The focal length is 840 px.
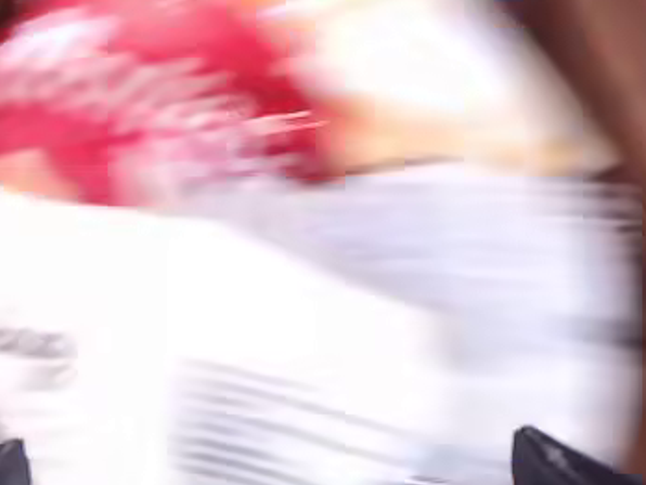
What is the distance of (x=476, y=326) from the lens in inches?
8.15

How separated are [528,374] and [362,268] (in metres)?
0.05

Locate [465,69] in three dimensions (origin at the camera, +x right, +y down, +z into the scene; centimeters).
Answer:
(3.7, -4.5, 22.6)

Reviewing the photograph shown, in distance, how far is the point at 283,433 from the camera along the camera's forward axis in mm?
186

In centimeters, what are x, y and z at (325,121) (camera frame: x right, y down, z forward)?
(0.1, -3.2, 22.2)

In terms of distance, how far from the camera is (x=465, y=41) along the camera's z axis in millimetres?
226

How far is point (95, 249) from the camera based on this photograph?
17.6 centimetres

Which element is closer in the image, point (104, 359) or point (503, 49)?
point (104, 359)

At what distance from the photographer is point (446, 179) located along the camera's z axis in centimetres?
21.5

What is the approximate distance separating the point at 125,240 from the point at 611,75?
0.14 m

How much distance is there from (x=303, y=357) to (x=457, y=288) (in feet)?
0.14

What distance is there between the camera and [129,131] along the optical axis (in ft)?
0.71

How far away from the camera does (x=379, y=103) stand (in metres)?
0.22

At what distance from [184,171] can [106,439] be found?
2.92 inches

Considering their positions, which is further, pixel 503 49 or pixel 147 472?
pixel 503 49

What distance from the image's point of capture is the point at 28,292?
0.17 meters

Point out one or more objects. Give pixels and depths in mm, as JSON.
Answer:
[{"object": "cream-and-red bag", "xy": [134, 80], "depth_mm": 216}, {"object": "pale bag", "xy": [190, 378], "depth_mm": 178}]
